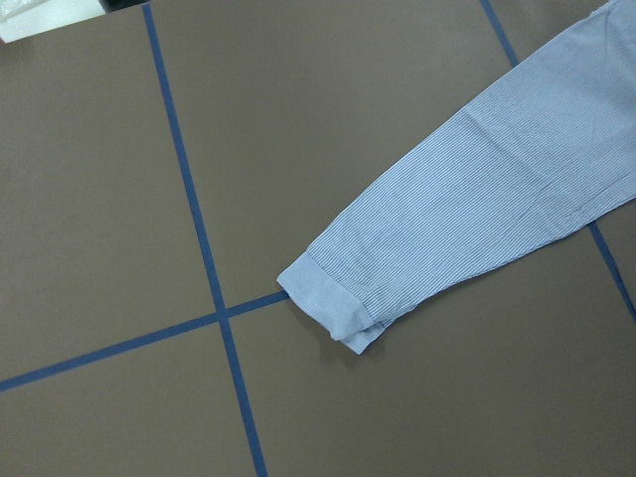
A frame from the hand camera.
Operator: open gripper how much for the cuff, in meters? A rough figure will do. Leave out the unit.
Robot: 0.04
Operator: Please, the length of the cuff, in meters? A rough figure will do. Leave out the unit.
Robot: 0.11
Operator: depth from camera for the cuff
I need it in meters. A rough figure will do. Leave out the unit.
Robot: 0.46
